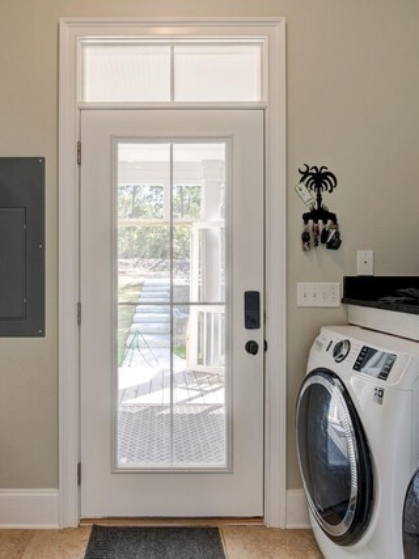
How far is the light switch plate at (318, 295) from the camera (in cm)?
185.7
